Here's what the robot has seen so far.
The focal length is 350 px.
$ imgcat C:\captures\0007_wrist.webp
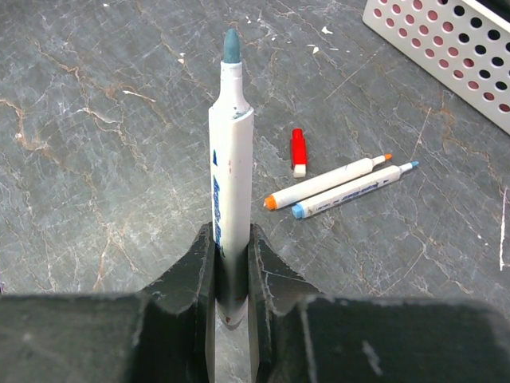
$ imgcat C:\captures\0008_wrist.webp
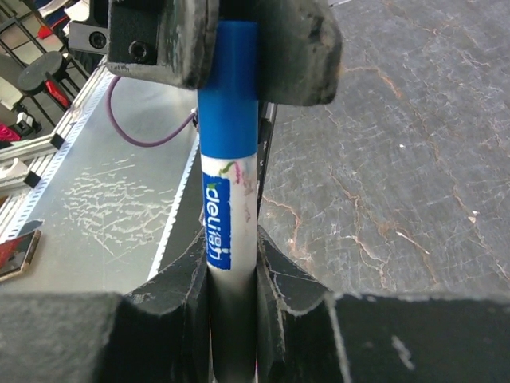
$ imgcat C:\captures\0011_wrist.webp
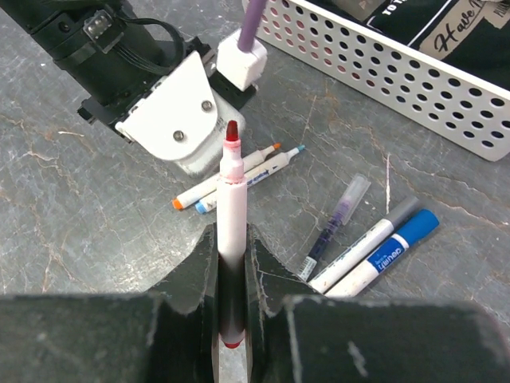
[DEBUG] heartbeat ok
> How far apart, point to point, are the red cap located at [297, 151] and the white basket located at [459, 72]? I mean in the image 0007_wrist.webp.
0.153 meters
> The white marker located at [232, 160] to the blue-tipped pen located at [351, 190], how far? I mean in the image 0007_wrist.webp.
0.198 meters
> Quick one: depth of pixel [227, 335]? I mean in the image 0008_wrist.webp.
0.106 meters
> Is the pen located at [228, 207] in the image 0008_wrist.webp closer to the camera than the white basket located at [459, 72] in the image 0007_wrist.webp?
Yep
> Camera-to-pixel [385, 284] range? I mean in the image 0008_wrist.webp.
0.304 meters
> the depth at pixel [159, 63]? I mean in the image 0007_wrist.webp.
0.326 meters
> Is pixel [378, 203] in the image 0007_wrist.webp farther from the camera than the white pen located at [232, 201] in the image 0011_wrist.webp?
Yep
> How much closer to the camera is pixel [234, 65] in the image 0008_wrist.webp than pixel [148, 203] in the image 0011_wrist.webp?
0.249 meters
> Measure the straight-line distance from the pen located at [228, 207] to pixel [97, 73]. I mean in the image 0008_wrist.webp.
0.991 meters
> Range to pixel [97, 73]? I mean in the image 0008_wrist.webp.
0.923 meters
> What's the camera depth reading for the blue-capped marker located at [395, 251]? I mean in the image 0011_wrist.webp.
0.266 meters
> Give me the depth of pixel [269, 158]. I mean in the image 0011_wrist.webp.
0.321 meters
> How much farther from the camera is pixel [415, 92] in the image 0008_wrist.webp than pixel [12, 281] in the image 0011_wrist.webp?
0.109 meters
